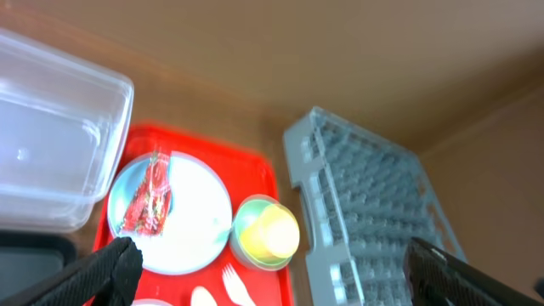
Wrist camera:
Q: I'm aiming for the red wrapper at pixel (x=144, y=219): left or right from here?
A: left
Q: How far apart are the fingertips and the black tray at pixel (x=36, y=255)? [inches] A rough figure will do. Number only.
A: 14
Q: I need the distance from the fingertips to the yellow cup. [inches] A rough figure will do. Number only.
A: 13
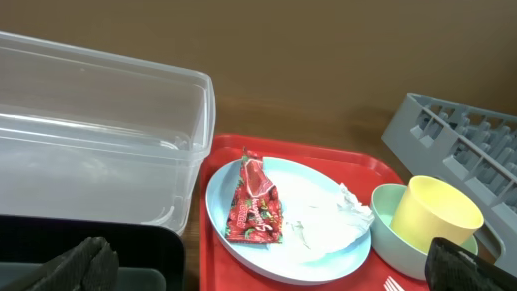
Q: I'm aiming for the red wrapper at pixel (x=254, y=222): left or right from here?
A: left
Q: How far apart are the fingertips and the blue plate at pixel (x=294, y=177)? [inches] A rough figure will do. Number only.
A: 13
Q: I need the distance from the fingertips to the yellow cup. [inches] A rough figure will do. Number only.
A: 10
